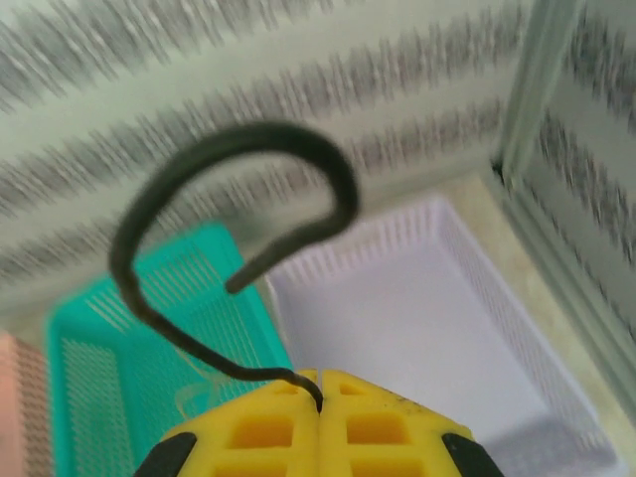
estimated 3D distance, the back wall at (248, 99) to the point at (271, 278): 0.224 metres
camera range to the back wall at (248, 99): 0.471 metres
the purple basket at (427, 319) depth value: 0.508 metres
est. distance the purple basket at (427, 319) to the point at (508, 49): 0.357 metres
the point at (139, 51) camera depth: 0.398 metres
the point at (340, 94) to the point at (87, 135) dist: 0.310 metres
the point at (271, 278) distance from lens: 0.509 metres
